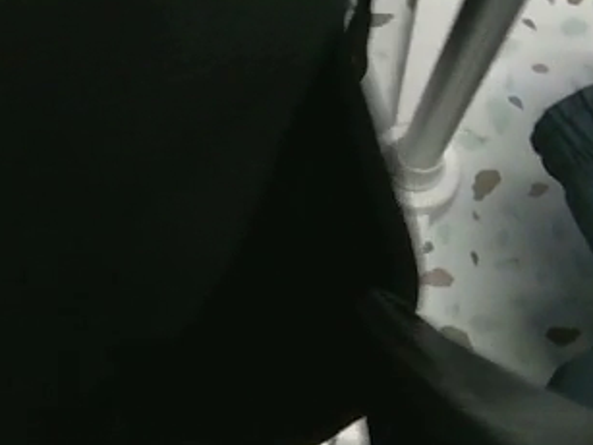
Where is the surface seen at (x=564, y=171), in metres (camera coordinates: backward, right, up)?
(-0.360, 0.123, 0.024)

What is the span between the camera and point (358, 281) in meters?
0.128

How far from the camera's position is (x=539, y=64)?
0.515 metres

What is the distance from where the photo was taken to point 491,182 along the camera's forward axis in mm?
481

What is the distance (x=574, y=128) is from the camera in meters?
0.361

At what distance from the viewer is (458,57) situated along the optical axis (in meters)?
0.330

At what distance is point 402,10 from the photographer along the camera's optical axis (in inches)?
20.61

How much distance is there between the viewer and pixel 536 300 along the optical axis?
0.456 meters

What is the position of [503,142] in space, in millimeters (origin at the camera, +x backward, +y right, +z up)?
(-491, 129, 51)

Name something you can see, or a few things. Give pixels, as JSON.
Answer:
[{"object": "black garment", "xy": [97, 74]}]

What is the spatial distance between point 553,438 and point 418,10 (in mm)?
473

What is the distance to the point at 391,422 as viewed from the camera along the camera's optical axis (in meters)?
0.104

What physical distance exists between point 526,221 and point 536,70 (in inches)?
4.28
